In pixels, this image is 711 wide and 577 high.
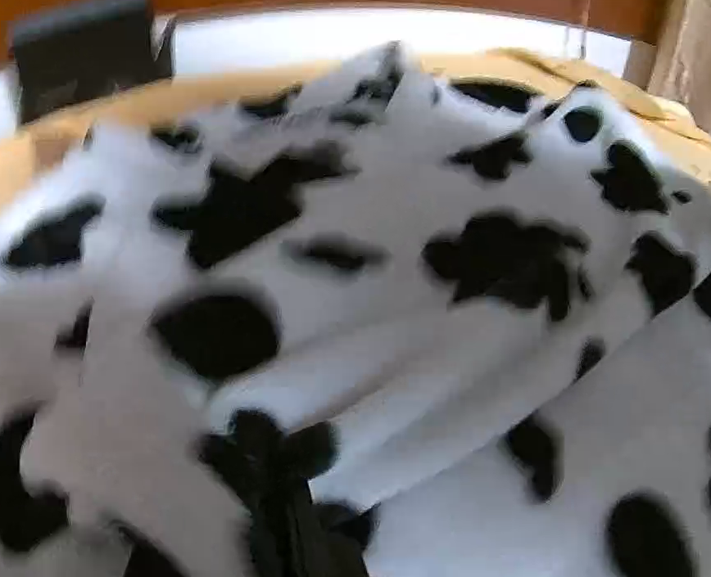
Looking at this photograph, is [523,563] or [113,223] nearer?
[523,563]

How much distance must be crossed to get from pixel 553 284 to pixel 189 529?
0.498ft

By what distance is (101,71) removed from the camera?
0.279 meters

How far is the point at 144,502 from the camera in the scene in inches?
3.73

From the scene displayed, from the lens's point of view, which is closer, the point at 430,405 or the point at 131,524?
the point at 131,524

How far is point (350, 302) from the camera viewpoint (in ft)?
0.533

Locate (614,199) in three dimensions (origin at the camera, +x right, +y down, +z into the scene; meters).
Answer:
(0.140, -0.051, 0.244)

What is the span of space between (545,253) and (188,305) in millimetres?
140

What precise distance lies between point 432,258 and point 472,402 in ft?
0.203

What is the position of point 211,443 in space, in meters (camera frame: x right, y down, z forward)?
(-0.034, 0.037, 0.114)

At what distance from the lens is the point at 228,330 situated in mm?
146

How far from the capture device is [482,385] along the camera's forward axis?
0.146 m

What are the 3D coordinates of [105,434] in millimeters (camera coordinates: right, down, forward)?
(-61, 35, 109)

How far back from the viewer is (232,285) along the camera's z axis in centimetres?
16.2

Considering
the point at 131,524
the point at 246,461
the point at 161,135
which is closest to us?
the point at 131,524

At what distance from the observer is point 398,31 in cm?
42.4

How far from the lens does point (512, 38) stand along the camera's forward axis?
0.502 m

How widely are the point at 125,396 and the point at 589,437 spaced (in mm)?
144

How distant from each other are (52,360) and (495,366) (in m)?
0.138

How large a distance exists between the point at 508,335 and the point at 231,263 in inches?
3.81

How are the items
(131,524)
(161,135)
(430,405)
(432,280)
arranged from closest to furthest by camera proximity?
(131,524), (430,405), (432,280), (161,135)

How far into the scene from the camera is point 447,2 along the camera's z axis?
1.403ft
